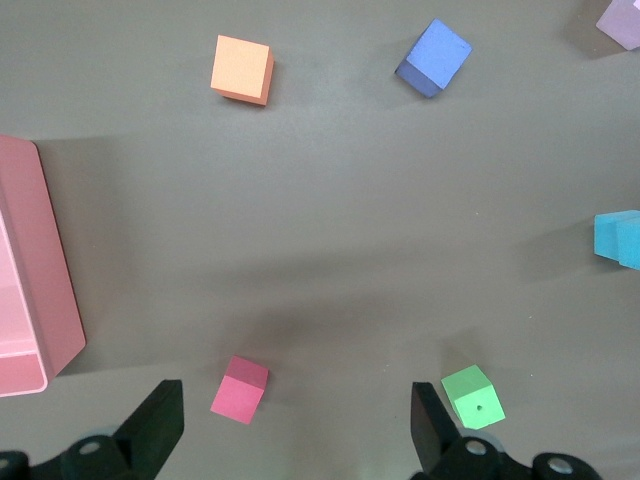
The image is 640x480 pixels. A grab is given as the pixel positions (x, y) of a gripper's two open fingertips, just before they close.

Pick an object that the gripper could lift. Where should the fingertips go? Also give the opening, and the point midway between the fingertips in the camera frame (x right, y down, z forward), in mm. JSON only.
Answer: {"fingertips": [[215, 378], [265, 397]], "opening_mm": 78, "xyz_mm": [-119, 207, 555]}

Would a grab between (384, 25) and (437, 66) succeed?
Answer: No

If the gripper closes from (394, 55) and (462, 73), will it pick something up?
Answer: Yes

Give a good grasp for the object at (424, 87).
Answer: [[405, 40], [455, 80]]

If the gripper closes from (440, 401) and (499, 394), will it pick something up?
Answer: Yes

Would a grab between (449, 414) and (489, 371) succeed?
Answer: Yes

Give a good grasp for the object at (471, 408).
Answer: [[445, 408], [495, 386]]

